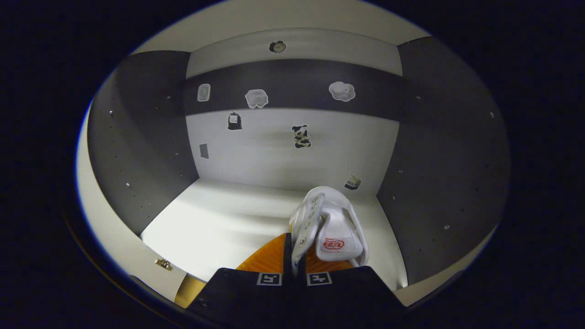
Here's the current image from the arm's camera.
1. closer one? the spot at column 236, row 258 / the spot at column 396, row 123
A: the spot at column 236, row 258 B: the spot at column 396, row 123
A
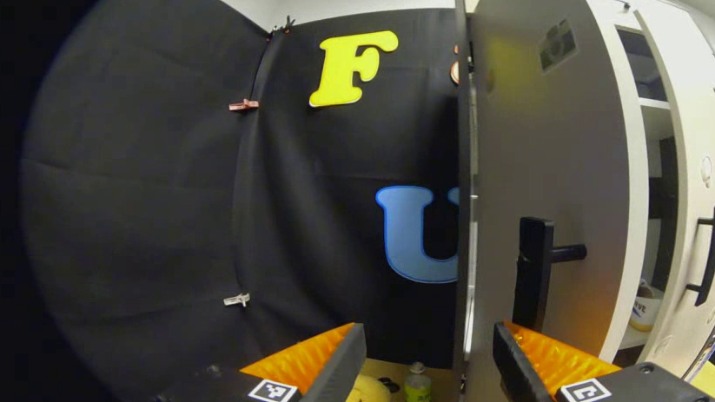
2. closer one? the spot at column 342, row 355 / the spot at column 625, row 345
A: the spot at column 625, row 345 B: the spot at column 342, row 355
B
